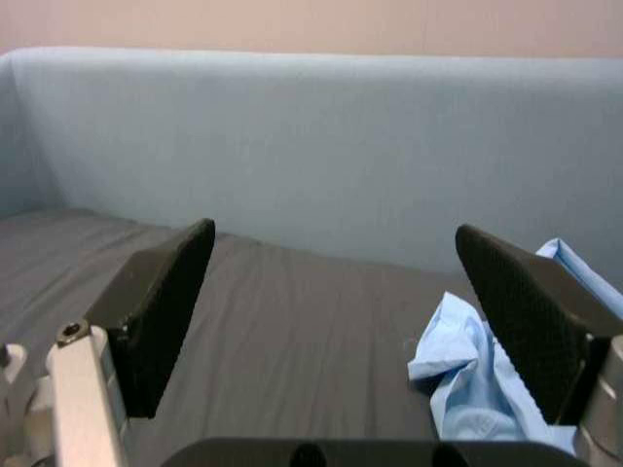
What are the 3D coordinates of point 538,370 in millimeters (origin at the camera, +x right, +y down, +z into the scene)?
(65, 28, 89)

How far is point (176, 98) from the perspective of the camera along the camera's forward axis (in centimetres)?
86.5

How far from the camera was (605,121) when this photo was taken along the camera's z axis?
25.26 inches

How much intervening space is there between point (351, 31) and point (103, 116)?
0.744 meters

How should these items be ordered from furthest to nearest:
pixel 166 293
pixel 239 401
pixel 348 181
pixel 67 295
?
pixel 348 181, pixel 67 295, pixel 239 401, pixel 166 293

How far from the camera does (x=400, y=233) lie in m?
0.805

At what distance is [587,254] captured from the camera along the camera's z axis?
711 millimetres

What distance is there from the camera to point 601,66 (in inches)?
25.01

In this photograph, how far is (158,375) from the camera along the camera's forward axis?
0.291 ft

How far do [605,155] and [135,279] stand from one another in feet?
2.900

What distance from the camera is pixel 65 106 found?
38.12 inches

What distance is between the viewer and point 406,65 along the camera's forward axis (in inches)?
28.08

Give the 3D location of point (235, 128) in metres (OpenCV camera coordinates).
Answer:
(-0.194, -0.211, 0.843)

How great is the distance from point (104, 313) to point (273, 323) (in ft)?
1.614

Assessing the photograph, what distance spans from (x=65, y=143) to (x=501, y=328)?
1.253 meters

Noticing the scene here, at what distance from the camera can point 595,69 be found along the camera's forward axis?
63.4cm

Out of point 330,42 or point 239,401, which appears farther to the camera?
point 330,42

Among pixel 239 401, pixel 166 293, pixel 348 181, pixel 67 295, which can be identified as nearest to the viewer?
pixel 166 293

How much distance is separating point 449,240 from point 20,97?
131.1 cm

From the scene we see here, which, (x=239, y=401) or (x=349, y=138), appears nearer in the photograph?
(x=239, y=401)

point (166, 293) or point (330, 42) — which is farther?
point (330, 42)

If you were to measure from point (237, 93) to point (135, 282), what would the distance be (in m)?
0.793

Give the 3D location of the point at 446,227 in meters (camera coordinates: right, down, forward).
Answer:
(0.335, -0.015, 0.773)
